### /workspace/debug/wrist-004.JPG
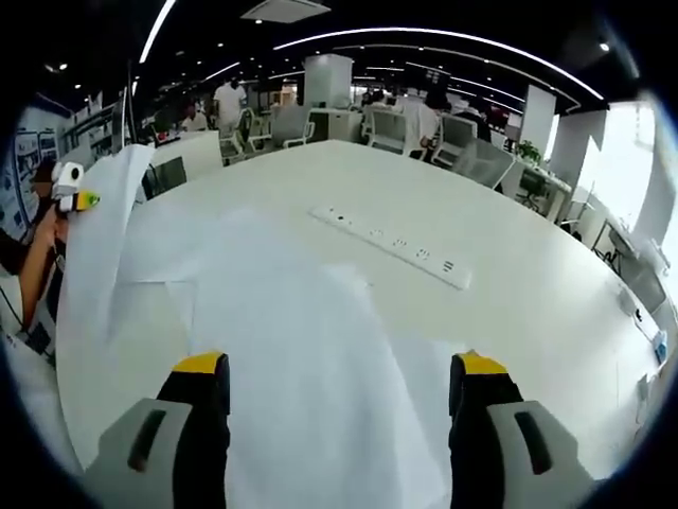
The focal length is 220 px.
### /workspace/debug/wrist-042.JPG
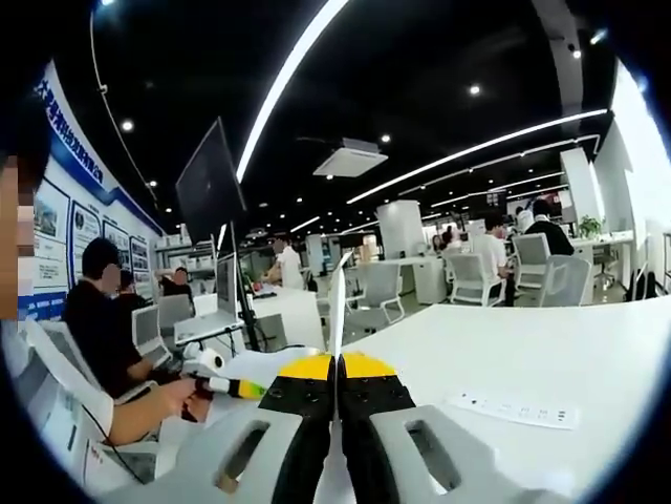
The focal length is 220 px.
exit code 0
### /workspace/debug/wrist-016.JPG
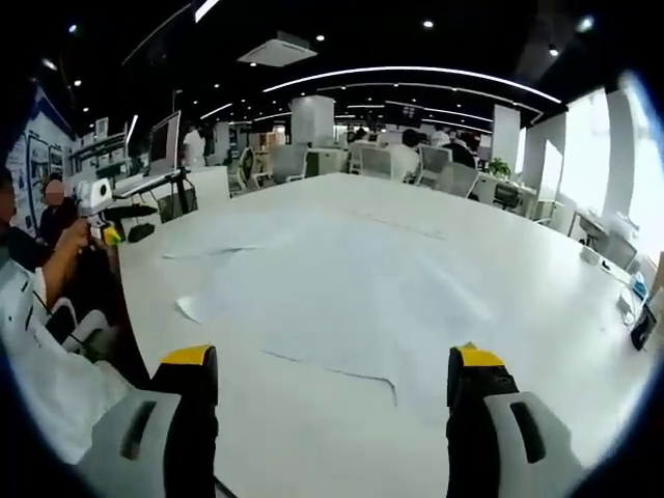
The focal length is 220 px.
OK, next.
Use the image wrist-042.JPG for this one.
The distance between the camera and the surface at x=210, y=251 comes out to 4.470 meters.
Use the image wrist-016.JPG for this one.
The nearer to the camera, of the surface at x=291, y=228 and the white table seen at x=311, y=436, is the white table seen at x=311, y=436.
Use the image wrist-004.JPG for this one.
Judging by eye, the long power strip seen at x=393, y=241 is 0.348 meters from the camera.
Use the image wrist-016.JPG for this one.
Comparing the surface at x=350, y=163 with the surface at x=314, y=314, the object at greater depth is the surface at x=350, y=163.
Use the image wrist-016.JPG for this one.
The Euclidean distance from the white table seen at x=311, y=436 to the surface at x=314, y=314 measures 0.152 meters.
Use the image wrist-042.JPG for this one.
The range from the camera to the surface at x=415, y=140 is 3.297 meters.
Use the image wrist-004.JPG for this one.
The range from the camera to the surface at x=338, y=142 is 0.920 meters.
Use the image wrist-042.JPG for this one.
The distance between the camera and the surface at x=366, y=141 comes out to 3.294 meters.
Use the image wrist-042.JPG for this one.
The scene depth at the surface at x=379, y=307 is 2.325 meters.
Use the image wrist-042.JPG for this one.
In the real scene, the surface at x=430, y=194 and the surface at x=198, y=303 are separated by 5.901 meters, point to point.
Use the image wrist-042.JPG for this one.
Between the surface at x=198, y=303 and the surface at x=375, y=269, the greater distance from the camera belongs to the surface at x=375, y=269.
